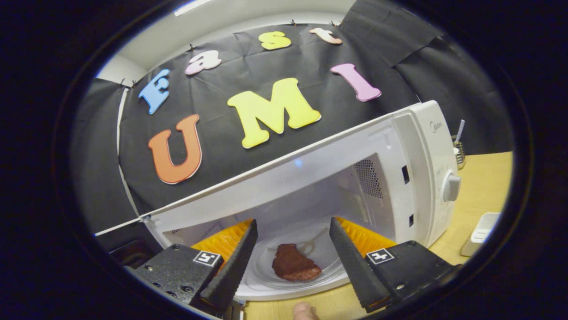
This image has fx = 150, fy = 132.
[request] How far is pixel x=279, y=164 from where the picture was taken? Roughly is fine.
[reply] About 12 centimeters
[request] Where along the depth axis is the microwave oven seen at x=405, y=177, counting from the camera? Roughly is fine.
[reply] About 12 centimeters
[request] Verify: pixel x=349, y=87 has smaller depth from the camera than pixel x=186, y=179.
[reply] No
